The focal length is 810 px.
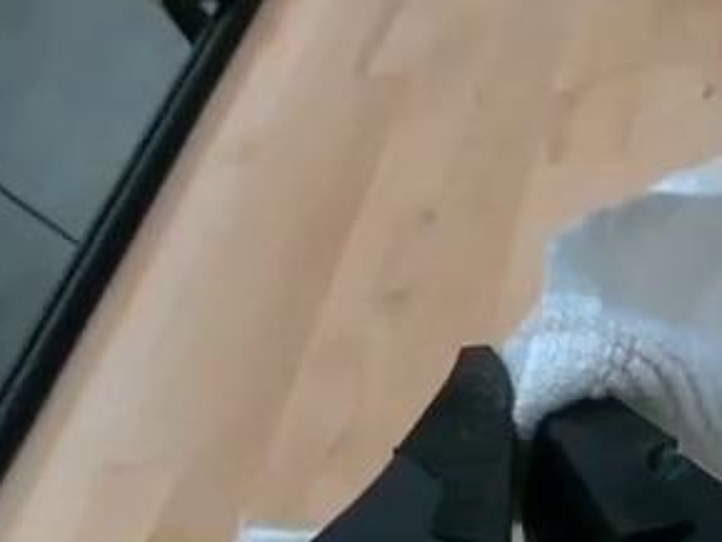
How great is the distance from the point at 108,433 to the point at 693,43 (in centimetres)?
36.9

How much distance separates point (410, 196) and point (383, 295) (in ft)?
0.210

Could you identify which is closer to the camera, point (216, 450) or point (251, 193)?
point (216, 450)

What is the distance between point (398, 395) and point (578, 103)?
18.5 cm

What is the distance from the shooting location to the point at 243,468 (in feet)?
1.257

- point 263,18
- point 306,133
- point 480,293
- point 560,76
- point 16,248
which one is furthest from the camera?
point 16,248

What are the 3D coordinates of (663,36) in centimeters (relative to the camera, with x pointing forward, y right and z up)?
(42.5, 16.4, 12.8)

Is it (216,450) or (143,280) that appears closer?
(216,450)

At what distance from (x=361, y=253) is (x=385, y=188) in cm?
4.4

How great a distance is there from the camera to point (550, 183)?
401 mm

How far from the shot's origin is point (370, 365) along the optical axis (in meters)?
0.386

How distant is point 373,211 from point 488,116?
0.084 meters

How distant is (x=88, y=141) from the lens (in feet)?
7.999

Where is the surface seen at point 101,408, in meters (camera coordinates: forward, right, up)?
(0.448, -0.138, -0.074)

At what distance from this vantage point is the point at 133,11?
111.26 inches

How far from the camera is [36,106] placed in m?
2.722

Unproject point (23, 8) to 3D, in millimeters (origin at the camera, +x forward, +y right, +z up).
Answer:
(3230, -1301, 1019)

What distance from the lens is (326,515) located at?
13.79 inches

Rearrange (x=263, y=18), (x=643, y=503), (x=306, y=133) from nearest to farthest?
(x=643, y=503)
(x=306, y=133)
(x=263, y=18)

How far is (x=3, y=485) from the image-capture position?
0.446 meters

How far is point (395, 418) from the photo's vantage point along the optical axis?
363 mm

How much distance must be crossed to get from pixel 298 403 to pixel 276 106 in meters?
0.230

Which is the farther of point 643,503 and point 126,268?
point 126,268
